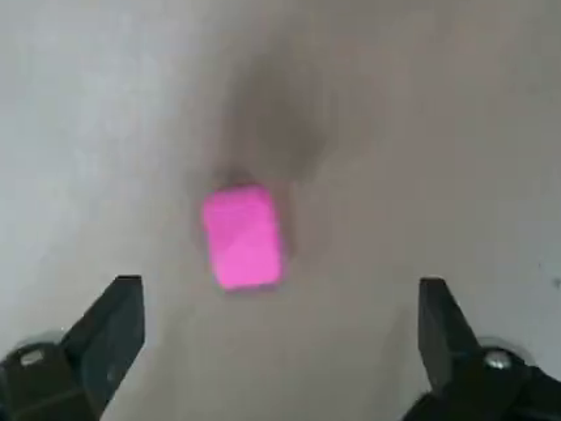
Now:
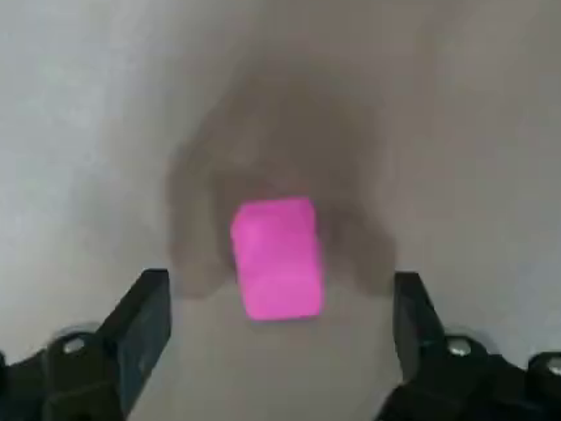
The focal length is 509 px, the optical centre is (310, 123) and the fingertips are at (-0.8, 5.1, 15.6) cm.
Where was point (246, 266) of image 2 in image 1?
[213, 244]
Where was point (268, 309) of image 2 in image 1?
[236, 279]
